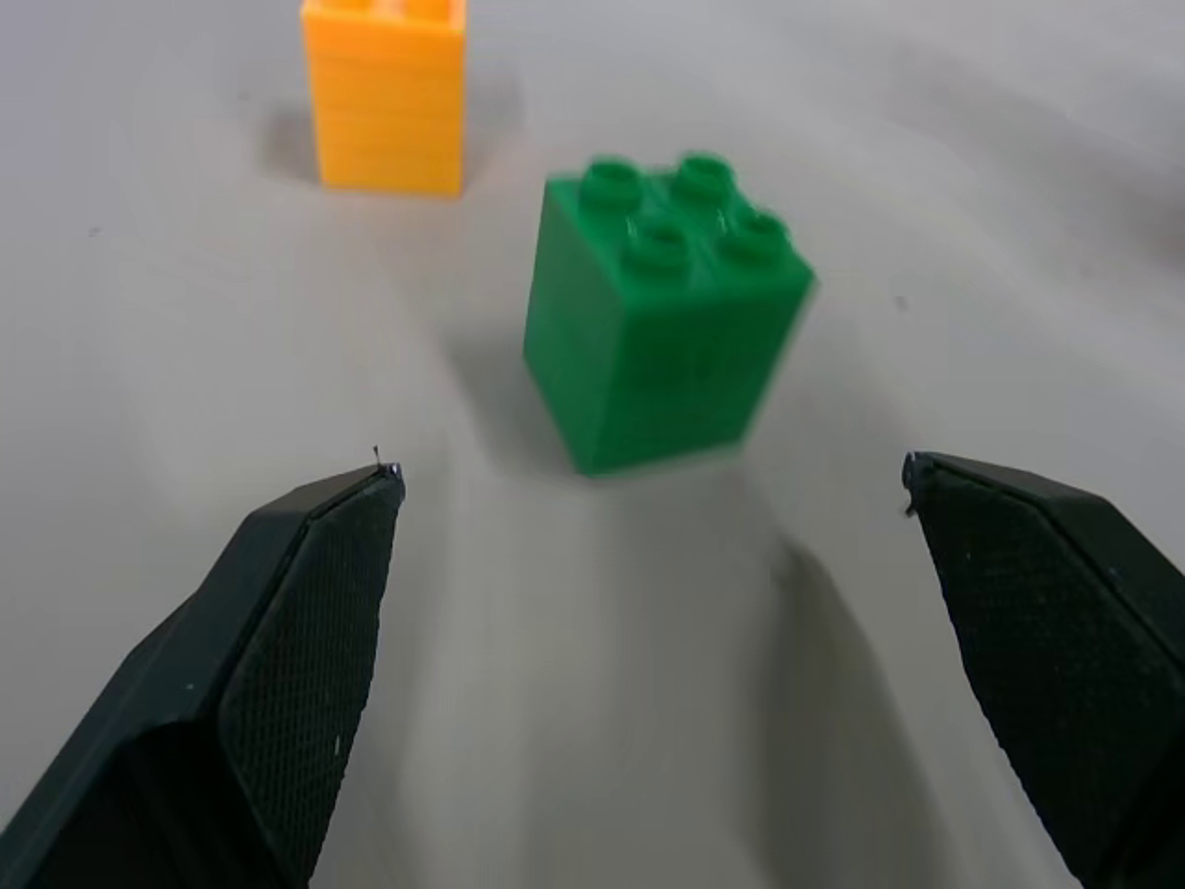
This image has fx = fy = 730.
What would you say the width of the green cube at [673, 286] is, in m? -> My estimate is 0.046m.
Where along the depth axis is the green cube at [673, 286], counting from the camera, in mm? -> 98mm from the camera.
